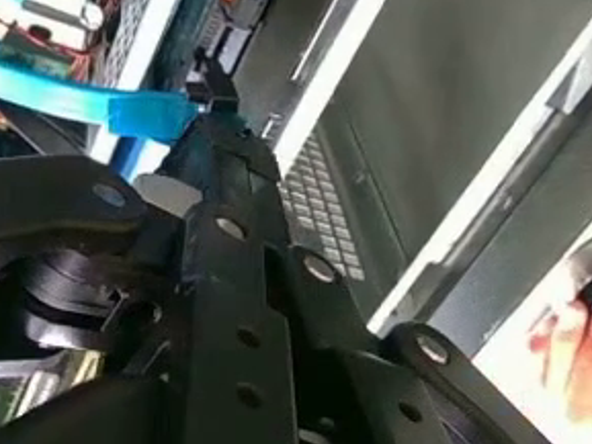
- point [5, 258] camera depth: 9 centimetres.
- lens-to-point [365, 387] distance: 10 centimetres.
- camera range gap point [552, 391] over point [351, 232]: 18 centimetres.
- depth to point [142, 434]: 8 centimetres.
